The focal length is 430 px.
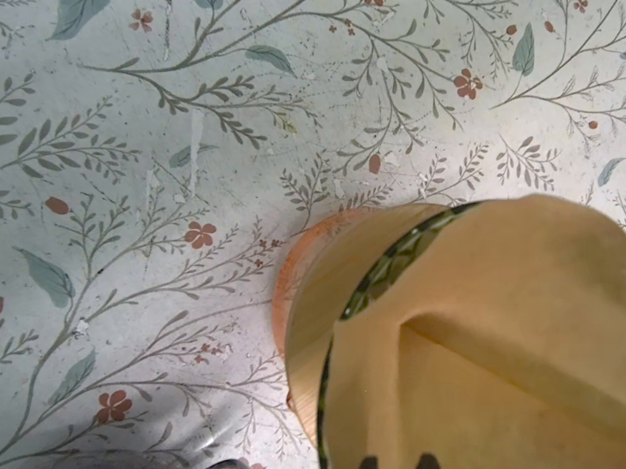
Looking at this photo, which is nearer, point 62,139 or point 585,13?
point 62,139

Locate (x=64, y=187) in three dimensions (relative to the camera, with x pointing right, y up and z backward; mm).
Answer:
(-113, 21, -229)

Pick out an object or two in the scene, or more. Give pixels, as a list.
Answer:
- dripper (314, 317)
- tan paper coffee filter (512, 317)

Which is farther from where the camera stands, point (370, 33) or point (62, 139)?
point (370, 33)

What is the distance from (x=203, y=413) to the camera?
240mm

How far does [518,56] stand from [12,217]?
0.292 m

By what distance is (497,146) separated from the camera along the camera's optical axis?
0.264m

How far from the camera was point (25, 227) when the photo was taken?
22.7cm

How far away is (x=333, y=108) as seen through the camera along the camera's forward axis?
0.812 feet

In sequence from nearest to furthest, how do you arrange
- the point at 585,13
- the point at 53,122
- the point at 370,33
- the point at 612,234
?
1. the point at 612,234
2. the point at 53,122
3. the point at 370,33
4. the point at 585,13

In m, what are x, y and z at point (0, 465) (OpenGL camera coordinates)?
(-0.139, -0.099, -0.228)

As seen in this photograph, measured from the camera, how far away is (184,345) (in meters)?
0.238

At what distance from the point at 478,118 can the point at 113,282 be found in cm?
22.3

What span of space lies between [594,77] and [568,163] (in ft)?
0.206

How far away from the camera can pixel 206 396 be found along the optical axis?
0.240m

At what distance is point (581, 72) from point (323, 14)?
0.184 meters

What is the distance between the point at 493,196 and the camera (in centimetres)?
26.4

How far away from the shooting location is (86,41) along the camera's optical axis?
0.229 metres
